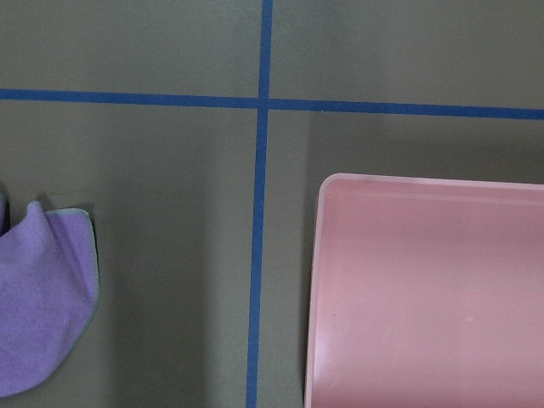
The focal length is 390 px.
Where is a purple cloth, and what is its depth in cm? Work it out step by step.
Position in the image: (48, 252)
Edge pixels: (49, 212), (49, 375)
Size in the image = 375 − 212 = 163 px
Physical size ≈ 15.1 cm
Distance = focal length × physical size ÷ size in the image = 390 × 15.1 ÷ 163 = 36.1 cm
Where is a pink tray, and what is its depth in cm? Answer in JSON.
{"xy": [427, 305], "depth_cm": 37.2}
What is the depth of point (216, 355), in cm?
37.5
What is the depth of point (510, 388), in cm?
37.2
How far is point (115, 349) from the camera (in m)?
0.375
